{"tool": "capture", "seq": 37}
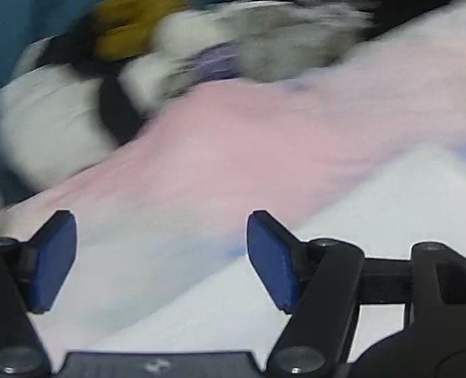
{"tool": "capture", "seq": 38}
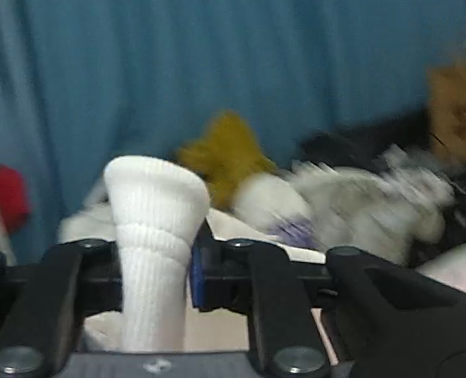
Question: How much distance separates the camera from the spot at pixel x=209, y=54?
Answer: Depth: 149.1 centimetres.

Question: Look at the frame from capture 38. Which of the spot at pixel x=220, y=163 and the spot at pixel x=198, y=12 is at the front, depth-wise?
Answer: The spot at pixel x=220, y=163, I think.

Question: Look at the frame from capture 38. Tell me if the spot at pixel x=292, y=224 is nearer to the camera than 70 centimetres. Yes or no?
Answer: no

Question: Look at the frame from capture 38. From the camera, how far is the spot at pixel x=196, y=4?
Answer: Around 144.9 centimetres.

